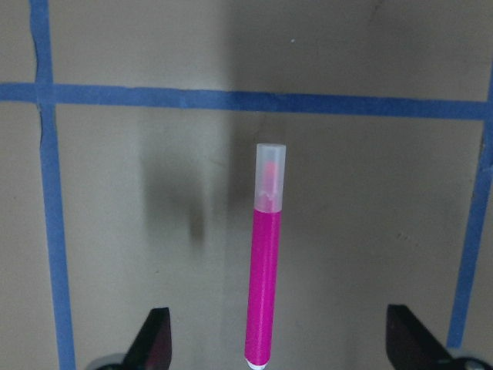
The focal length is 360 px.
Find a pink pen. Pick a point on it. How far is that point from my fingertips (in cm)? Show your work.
Where the fingertips would meet: at (276, 314), depth ≈ 16.0 cm
Pink pen: at (271, 154), depth ≈ 19.1 cm
Ahead = object depth - fingertip depth = 19.1 - 16.0 = 3.1 cm
Right of the fingertips ≈ 0.0 cm
Down from the fingertips ≈ -7.5 cm
Distance = √(ahead² + right² + down²) = √(3.1² + 0.0² + (-7.5)²) = 8.1 cm
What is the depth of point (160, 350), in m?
0.131
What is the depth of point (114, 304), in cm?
21.5
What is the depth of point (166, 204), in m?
0.202
